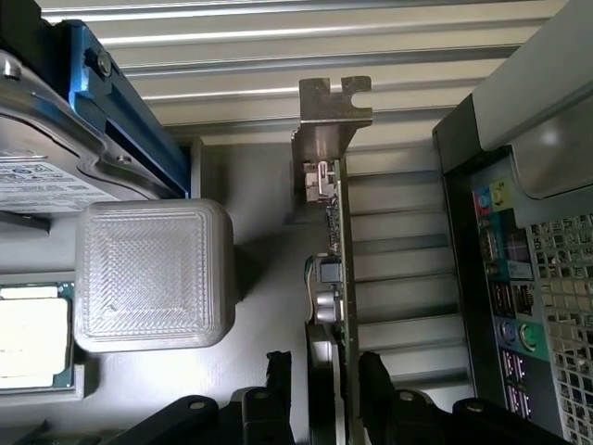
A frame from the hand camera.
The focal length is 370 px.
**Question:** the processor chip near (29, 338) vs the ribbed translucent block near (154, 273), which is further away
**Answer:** That would be the processor chip.

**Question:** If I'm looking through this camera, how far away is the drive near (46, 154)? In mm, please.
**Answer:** Depth: 104mm.

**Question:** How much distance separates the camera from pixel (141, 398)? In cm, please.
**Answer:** Estimated at 19.4cm.

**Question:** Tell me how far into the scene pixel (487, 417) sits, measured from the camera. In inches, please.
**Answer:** Maybe 3.5in.

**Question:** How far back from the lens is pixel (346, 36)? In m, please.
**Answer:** It's roughly 0.236m from the lens.

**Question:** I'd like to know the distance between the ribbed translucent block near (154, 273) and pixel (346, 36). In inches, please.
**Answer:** Just about 8.8in.

